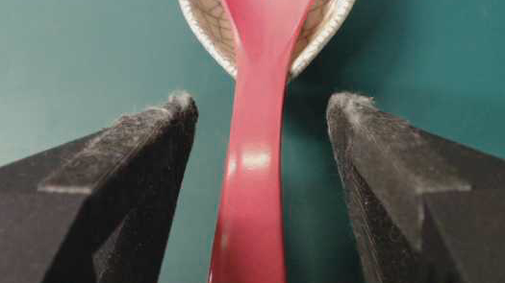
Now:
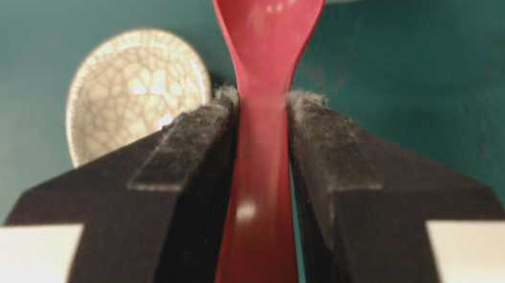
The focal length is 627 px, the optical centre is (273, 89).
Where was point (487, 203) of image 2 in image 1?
on the gripper
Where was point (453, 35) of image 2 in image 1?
out of view
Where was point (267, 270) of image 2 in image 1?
moved
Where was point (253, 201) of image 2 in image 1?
moved
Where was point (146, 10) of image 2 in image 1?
out of view
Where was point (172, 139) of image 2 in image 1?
on the gripper
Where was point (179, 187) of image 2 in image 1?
on the gripper
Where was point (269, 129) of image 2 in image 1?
moved
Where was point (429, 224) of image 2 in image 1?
on the gripper
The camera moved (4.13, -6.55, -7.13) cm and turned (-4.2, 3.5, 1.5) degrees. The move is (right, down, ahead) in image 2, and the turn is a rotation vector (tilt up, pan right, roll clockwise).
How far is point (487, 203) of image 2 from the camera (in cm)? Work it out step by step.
Same point in image 1: it moves with the camera, so can't triangulate
Depth ~ 8.6 cm
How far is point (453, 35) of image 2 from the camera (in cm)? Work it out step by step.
Same point in image 1: out of view, so can't triangulate
Depth ~ 30.1 cm
